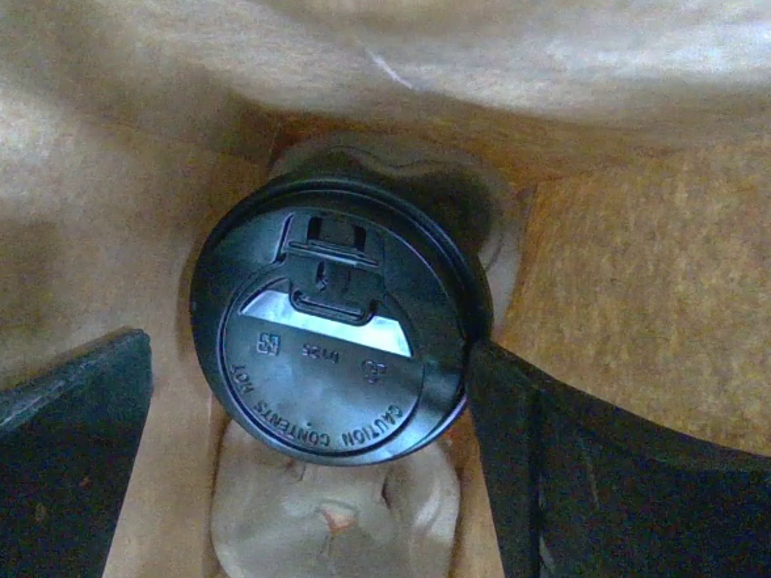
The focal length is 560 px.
In reality, the black plastic lid at 341,306 is 8.3 centimetres wide.
